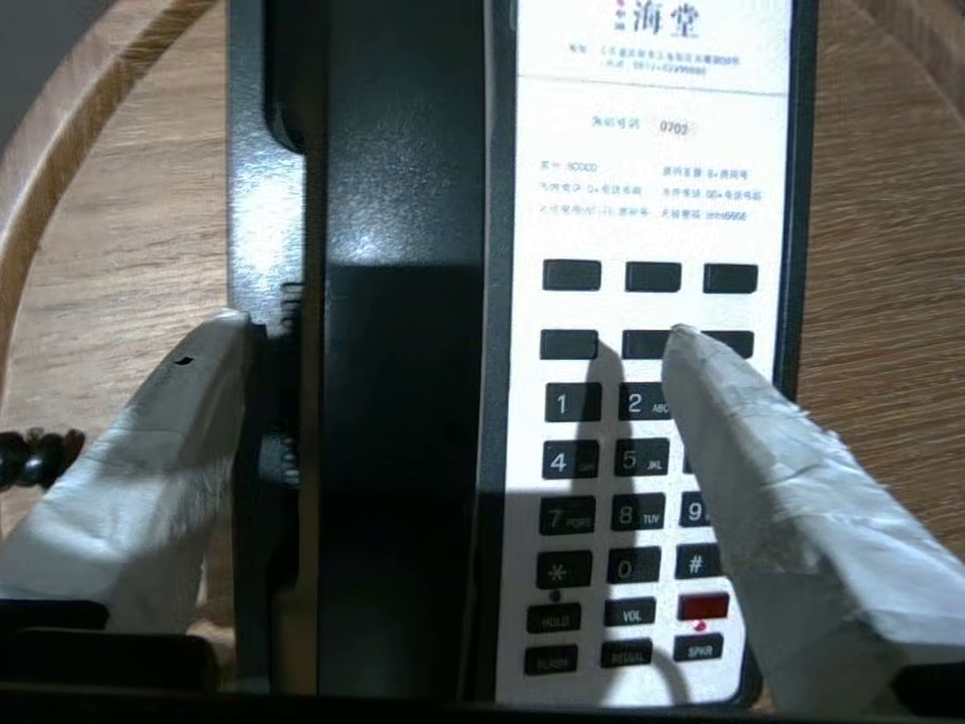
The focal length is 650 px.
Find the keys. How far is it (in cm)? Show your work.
Pixel: (627, 463)
Endpoints: (615, 457), (668, 457)
Size in the image = 668 - 615 = 53 px
Physical size: about 1.0 cm
Distance from the camera = focal length * physical size / size in the image = 650 * 1.0 / 53 = 12.3 cm
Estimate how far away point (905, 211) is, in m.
0.251
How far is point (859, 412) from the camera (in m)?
0.248
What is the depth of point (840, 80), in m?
0.245
